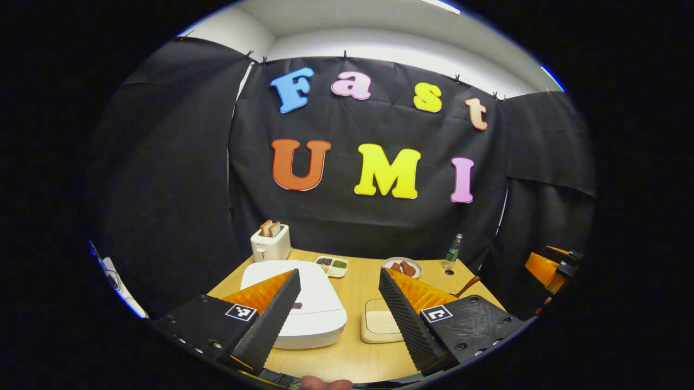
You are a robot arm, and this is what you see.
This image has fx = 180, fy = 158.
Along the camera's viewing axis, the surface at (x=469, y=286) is 0.351 m out.
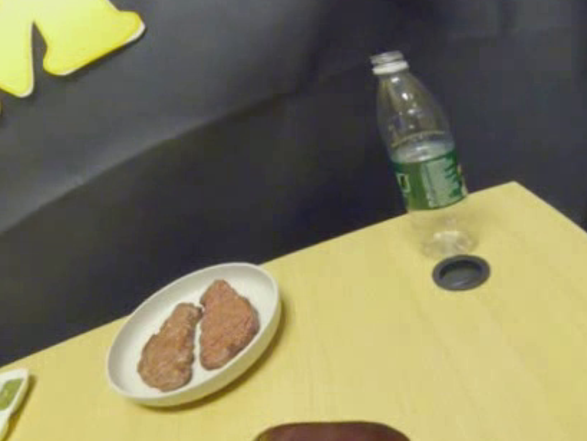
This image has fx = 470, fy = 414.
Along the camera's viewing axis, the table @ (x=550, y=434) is 0.212 m out.
